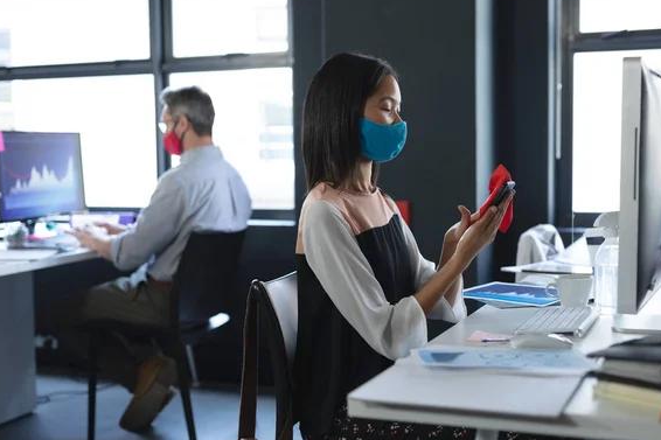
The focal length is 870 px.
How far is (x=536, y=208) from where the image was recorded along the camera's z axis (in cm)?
369

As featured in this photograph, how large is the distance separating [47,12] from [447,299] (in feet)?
10.8

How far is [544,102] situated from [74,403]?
2.35 meters

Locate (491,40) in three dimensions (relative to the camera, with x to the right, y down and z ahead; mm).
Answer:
(653, -731, 3547)

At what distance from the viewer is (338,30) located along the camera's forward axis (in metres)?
3.44

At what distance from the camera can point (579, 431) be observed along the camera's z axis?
1.01 metres

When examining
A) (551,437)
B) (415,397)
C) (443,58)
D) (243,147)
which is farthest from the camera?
(243,147)

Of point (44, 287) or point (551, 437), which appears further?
point (44, 287)

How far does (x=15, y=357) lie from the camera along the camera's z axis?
11.3 feet

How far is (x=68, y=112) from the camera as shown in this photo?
175 inches

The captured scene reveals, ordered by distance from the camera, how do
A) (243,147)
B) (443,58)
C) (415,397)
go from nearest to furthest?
(415,397) → (443,58) → (243,147)

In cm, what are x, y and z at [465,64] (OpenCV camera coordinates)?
(50, -58, 326)

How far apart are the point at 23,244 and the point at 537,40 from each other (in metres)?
2.22

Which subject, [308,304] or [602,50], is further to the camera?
[602,50]

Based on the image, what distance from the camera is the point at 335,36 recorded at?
3.44 m

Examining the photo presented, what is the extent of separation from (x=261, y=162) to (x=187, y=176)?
0.91 meters

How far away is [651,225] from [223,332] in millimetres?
2893

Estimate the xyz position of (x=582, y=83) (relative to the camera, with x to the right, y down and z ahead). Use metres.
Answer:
(1.07, -0.58, 3.73)

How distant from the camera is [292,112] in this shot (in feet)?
12.6

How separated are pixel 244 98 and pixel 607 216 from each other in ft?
7.90

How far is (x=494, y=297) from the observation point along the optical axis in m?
1.91

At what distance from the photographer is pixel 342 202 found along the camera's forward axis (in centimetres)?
173

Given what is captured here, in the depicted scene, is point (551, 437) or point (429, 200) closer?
point (551, 437)
